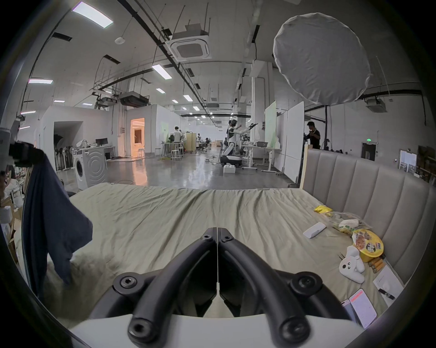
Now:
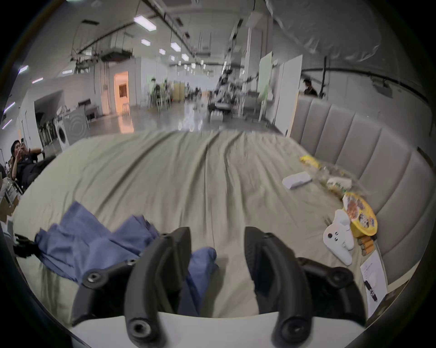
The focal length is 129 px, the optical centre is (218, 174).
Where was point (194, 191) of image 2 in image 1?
hidden
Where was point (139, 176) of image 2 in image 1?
[185, 236]
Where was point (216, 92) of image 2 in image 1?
[226, 144]
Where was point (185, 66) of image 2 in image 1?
[196, 116]
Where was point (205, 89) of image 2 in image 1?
[214, 139]
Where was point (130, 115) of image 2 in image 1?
[145, 162]
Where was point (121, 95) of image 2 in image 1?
[136, 141]
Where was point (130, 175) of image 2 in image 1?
[174, 235]
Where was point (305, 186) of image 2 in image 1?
[321, 233]
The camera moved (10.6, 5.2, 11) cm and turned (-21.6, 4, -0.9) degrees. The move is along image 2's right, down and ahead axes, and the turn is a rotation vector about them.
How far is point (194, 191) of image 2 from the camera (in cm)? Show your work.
Match in image 1: hidden, so can't triangulate
Estimated depth ≈ 36.4 cm
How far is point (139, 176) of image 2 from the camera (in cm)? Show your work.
Match in image 1: (185, 236)
Lens distortion: too large to triangulate
Estimated depth ≈ 39.8 cm
